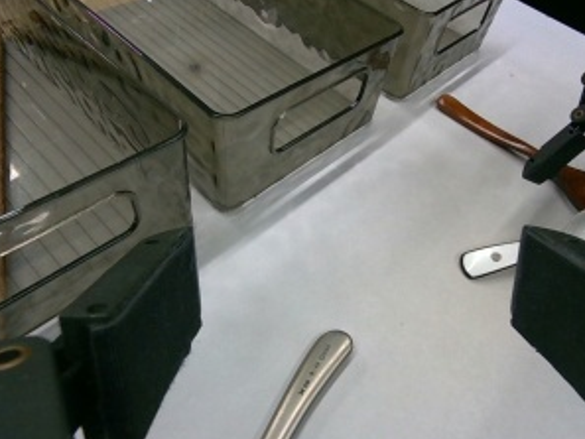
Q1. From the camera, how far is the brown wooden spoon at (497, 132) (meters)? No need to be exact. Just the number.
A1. 0.33

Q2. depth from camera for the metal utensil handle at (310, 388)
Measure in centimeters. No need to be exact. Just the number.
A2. 20

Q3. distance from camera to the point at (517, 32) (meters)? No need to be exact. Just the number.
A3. 0.44

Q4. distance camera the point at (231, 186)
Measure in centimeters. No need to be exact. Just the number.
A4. 25

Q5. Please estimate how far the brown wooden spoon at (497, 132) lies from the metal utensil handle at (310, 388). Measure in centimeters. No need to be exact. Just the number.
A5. 25

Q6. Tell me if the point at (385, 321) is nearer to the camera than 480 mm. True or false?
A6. true

